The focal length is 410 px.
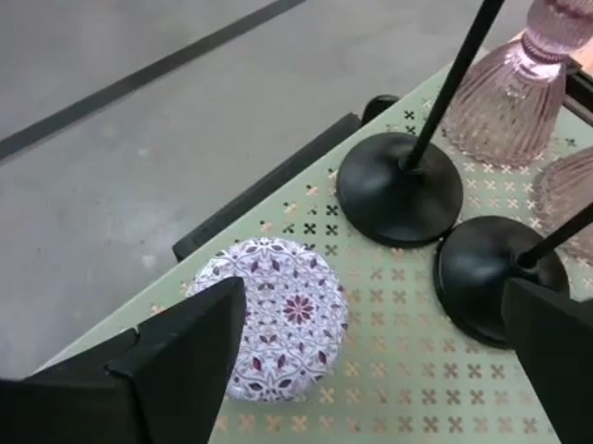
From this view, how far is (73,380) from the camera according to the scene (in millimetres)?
59

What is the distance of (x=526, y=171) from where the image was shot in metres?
0.229

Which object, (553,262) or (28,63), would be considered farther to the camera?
(28,63)

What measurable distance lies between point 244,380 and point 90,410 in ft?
0.322

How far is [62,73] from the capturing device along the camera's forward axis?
1.508 meters

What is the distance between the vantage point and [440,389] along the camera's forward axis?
179 millimetres

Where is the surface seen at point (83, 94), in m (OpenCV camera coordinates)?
(-0.718, -0.433, 1.463)

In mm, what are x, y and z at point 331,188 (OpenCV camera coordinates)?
(20, -19, 225)

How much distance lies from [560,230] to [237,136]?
129.8 centimetres

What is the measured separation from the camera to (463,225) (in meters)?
0.204

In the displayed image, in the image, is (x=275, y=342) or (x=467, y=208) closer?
(x=275, y=342)

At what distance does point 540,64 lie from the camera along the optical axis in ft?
0.621

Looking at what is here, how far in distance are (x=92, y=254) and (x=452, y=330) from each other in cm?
118.6

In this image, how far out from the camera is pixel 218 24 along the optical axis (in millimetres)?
1631

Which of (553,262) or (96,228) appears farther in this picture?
(96,228)

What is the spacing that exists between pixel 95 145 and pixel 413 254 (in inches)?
54.22

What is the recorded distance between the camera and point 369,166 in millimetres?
212
